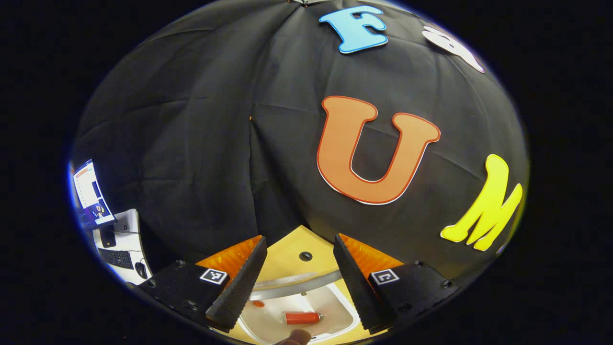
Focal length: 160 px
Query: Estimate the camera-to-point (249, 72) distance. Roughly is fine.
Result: 0.41 meters
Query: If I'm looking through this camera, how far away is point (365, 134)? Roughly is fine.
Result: 0.33 meters
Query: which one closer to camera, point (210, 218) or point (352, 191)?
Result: Point (352, 191)
